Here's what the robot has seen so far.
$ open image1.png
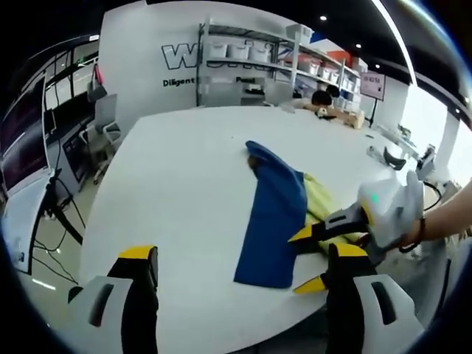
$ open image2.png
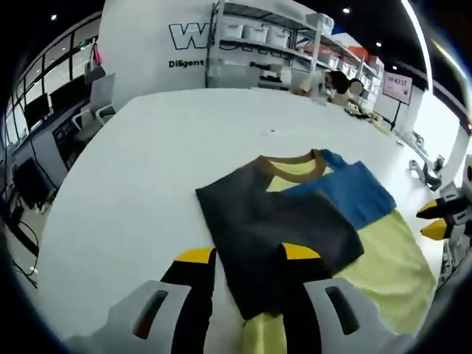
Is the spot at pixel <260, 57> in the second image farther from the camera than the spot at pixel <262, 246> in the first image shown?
yes

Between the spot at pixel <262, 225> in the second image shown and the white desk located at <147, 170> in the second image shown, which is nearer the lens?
the spot at pixel <262, 225> in the second image shown

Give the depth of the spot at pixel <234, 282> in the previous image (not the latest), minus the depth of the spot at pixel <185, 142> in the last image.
-3.4 inches

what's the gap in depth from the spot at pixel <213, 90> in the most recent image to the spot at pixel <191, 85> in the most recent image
around 51.0 inches

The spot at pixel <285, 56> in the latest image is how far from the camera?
around 84.4 inches

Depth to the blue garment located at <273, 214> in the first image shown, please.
around 11.9 inches

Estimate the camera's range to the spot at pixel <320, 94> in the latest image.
around 54.0 inches

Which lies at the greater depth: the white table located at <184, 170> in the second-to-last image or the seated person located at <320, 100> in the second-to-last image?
the seated person

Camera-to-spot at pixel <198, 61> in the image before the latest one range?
around 78.7 inches

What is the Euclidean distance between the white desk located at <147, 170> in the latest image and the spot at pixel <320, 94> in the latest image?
around 70.7 inches

